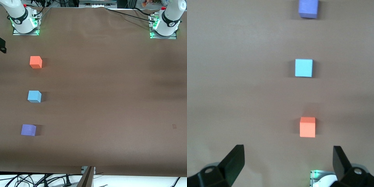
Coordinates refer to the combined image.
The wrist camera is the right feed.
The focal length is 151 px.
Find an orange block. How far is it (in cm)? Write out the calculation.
Pixel: (307, 127)
Endpoints: (307, 137), (308, 116)
Apparent size = sqrt((308 - 307)^2 + (137 - 116)^2) = 21 px
Actual size ≈ 8.4 cm
Distance = focal length * actual size / apparent size = 151 * 8.4 / 21 = 60.4 cm
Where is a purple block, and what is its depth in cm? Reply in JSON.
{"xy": [308, 8], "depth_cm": 48.8}
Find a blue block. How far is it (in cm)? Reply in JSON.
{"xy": [303, 67], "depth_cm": 54.0}
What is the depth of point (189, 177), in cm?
10.3
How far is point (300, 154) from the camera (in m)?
0.702
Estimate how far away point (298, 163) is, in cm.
71.4
